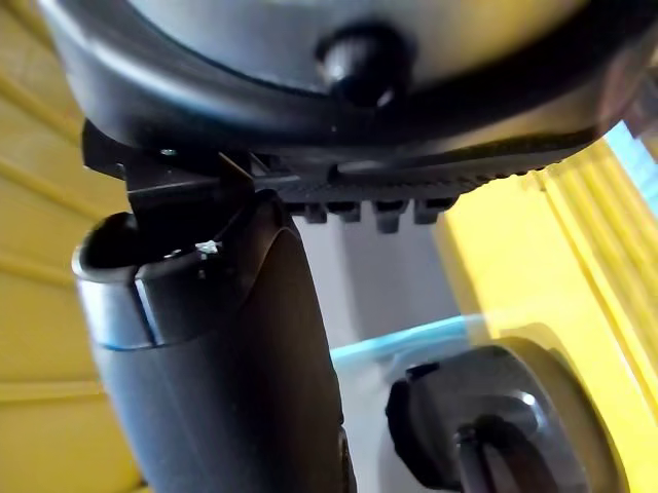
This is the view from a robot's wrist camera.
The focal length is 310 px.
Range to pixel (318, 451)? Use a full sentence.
From the viewpoint of this photo, pixel (318, 451) is 7.9 centimeters away.
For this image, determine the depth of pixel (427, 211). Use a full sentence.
In camera coordinates, pixel (427, 211) has a depth of 9.8 centimeters.
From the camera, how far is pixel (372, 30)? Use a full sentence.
Relative to the camera, pixel (372, 30) sits at a depth of 4.7 centimeters.
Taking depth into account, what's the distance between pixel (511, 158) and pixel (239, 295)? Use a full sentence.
In the real scene, pixel (511, 158) and pixel (239, 295) are separated by 6.5 centimeters, point to point.
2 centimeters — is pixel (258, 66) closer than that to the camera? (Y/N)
N
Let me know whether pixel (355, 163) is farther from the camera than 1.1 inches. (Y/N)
Y
